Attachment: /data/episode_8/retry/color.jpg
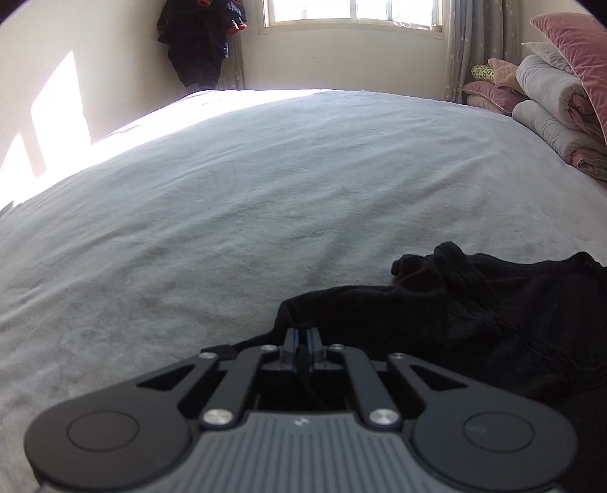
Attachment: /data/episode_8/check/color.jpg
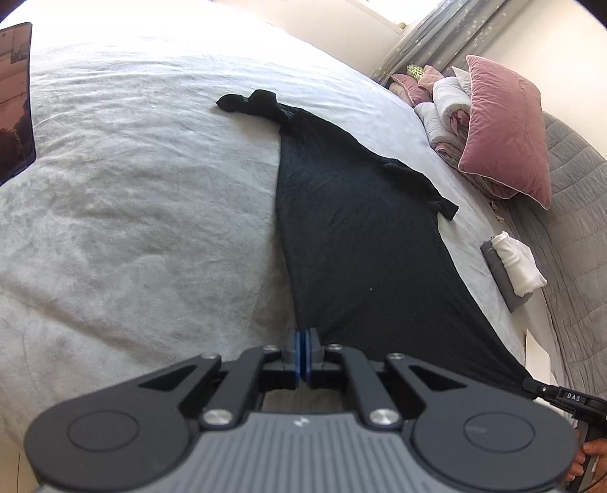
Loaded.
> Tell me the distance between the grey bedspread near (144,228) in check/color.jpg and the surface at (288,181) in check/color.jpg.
0.193 meters
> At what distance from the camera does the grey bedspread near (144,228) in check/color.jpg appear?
0.216 meters
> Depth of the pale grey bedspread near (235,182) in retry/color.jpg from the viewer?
0.328 meters
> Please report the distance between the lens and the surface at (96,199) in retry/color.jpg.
0.345 meters
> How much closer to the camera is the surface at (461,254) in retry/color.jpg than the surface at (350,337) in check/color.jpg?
0.070 meters
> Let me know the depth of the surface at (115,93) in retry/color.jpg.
1.202 meters
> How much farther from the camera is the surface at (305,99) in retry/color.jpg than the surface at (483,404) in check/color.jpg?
0.774 meters
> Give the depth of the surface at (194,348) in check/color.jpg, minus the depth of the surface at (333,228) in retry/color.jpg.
-0.055 meters
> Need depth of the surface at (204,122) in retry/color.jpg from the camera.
0.643 meters
